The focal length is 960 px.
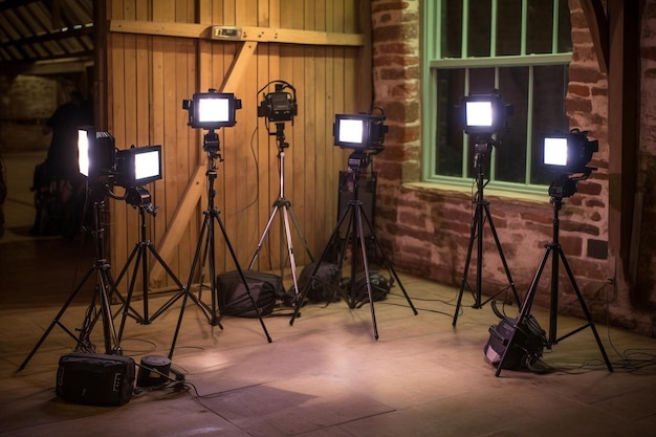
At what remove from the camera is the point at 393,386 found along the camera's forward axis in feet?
16.6

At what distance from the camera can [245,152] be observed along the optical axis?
7.68 meters

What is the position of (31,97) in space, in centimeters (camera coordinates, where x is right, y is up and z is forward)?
(-654, 266, 2122)

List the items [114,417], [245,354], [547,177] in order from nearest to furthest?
1. [114,417]
2. [245,354]
3. [547,177]

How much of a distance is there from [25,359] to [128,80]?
2360 mm

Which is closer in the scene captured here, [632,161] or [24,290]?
[632,161]

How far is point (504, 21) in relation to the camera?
23.4ft

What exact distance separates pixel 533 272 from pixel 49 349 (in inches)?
130

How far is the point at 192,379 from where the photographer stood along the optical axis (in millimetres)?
5152

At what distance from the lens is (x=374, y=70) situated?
8.18m

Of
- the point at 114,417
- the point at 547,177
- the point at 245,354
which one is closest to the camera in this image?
the point at 114,417

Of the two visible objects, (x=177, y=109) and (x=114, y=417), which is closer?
(x=114, y=417)

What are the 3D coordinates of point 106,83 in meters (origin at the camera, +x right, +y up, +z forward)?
(-1.58, 0.97, 6.86)

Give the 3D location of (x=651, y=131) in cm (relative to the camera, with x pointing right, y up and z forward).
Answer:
(200, 54, 595)

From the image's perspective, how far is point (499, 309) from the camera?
6.80 meters

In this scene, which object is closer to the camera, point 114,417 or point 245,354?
point 114,417

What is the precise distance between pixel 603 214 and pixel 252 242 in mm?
2851

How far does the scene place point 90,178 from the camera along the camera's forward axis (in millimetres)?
5109

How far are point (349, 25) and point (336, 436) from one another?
4655 millimetres

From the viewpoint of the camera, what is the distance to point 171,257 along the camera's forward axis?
729 centimetres

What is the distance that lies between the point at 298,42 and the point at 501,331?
11.1 feet

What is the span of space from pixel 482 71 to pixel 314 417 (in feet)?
12.2

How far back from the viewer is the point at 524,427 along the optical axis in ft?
14.6
